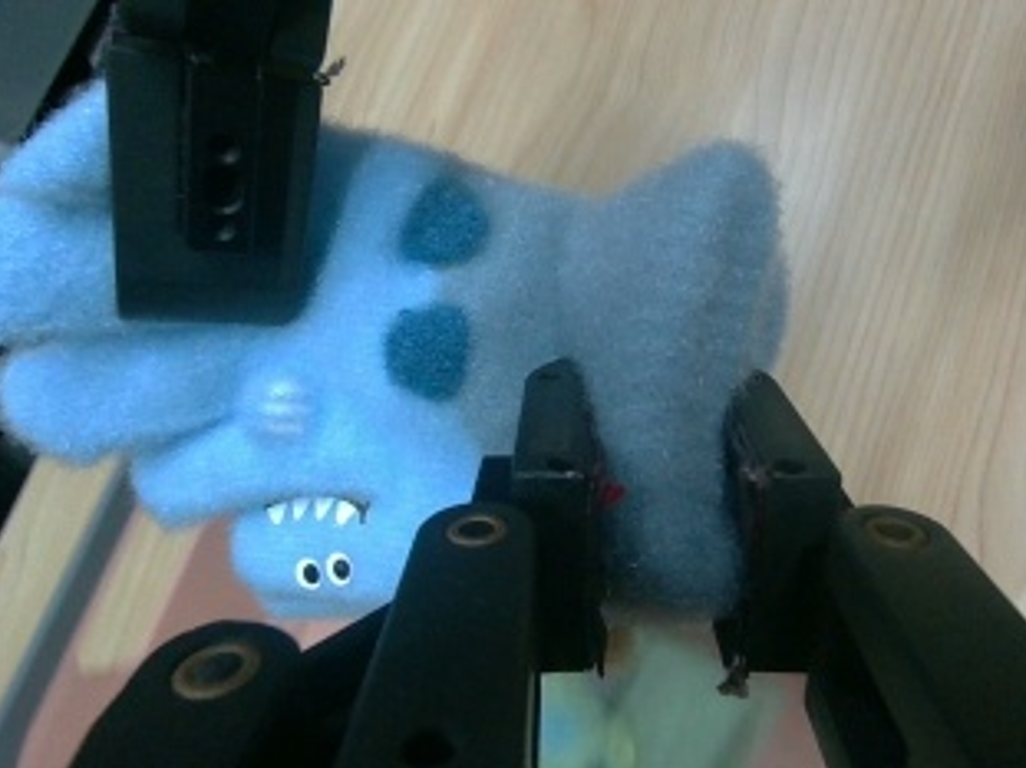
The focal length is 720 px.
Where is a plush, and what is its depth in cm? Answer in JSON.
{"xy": [440, 331], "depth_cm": 10.3}
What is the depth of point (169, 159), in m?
0.088
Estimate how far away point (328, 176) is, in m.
0.119
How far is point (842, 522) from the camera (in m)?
0.073
